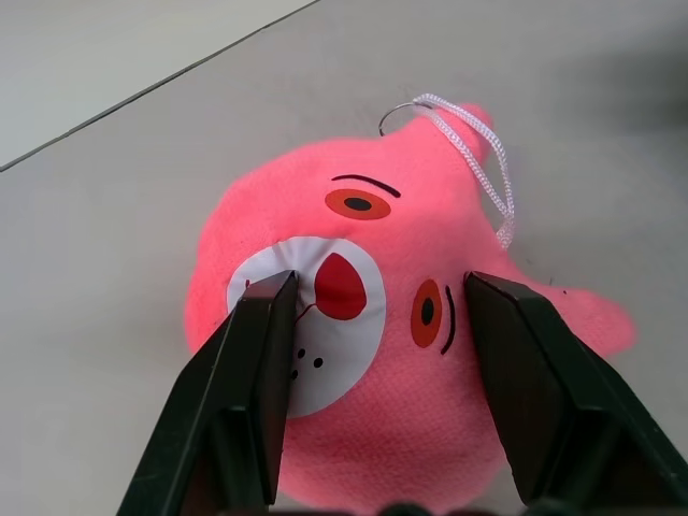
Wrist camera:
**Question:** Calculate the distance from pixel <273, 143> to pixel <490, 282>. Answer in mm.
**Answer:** The distance is about 93 mm.

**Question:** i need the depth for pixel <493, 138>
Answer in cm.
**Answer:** Roughly 12.6 cm from the viewpoint.

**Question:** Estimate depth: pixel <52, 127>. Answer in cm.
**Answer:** The camera is 15.3 cm from pixel <52, 127>.

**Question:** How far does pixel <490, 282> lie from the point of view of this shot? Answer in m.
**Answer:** Depth: 0.092 m.

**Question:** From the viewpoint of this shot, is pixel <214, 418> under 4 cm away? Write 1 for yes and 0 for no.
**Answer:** 0

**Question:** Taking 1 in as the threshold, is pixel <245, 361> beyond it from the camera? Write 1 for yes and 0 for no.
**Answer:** 1

